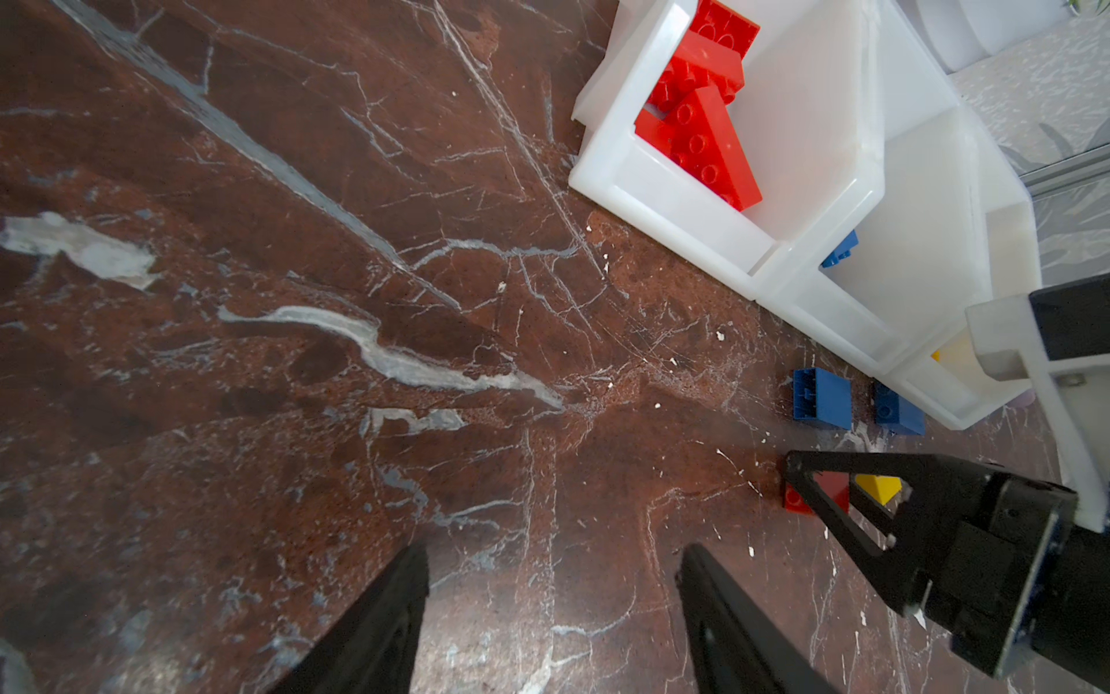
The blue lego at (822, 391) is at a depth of 247 mm.
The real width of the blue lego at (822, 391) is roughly 39 mm.
